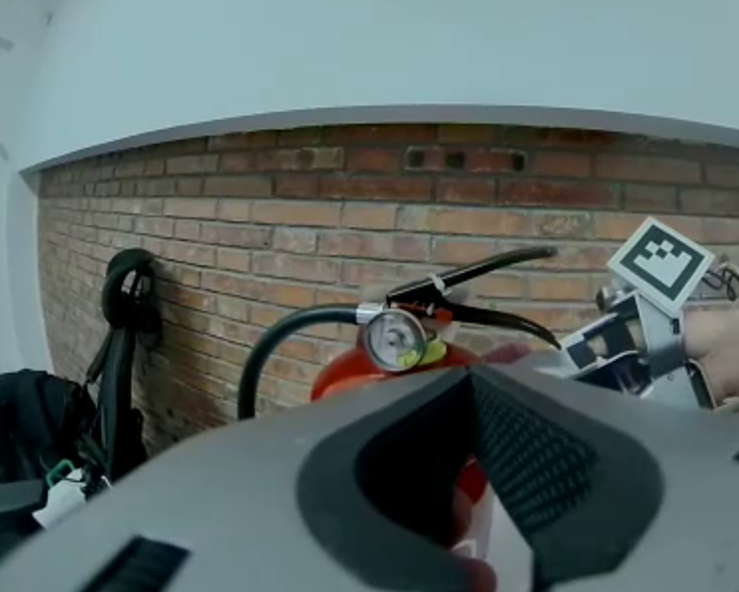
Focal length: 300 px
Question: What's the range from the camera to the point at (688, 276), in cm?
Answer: About 14.0 cm.

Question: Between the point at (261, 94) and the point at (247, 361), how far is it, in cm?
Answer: About 46.9 cm.

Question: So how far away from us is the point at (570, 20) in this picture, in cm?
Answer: About 24.6 cm.

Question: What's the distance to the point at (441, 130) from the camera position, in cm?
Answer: About 50.1 cm.

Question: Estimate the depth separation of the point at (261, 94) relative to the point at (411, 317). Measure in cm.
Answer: About 29.9 cm.

